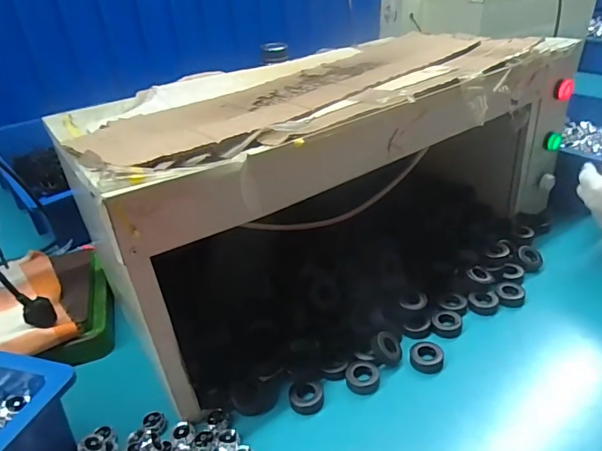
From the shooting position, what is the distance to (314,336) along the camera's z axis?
0.537m

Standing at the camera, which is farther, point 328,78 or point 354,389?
point 328,78

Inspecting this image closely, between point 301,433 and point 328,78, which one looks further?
point 328,78

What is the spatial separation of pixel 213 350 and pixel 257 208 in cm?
19.8

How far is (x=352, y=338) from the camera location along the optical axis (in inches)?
21.26

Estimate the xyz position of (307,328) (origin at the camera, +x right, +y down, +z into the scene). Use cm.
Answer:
(0.8, 12.5, 53.9)

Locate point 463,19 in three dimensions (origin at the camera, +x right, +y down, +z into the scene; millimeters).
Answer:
(495, -630, 1362)

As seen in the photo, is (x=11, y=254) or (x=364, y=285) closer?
(x=364, y=285)

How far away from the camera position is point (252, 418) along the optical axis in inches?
18.68

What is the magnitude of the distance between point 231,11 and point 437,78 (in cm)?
36.9

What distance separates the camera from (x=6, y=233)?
0.803 meters

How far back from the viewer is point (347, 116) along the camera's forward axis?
0.463 metres

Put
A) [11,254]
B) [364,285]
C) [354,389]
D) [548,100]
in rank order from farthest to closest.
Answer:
1. [11,254]
2. [548,100]
3. [364,285]
4. [354,389]

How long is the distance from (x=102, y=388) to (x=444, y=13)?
1397 millimetres

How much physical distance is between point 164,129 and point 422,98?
282 millimetres

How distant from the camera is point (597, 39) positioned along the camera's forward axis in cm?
175.7

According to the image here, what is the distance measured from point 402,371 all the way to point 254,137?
0.311m

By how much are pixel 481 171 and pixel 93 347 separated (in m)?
0.649

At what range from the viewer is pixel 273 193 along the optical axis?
0.417 metres

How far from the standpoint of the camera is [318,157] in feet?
1.429

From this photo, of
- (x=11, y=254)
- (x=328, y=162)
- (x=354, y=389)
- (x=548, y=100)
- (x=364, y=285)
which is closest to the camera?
(x=328, y=162)

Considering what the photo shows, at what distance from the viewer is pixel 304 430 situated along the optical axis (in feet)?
1.529

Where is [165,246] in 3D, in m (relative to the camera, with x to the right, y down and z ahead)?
(-0.116, 0.018, 0.381)
